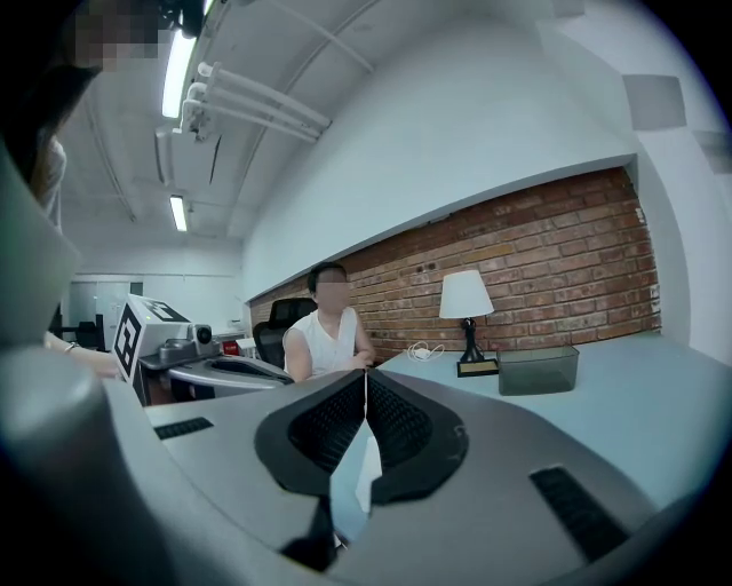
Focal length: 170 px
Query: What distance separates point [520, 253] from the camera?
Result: Approximately 0.581m.
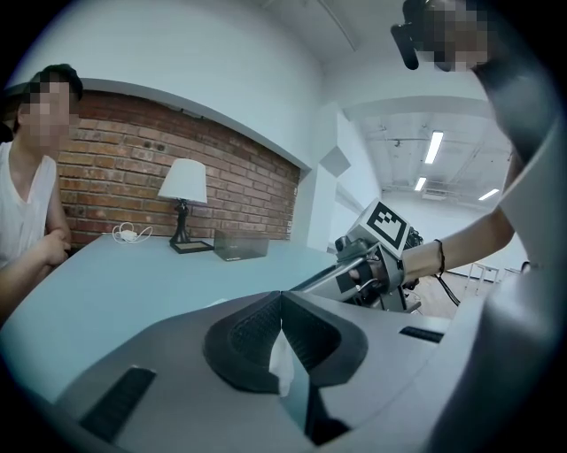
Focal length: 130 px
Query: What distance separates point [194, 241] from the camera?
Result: Approximately 0.548m.
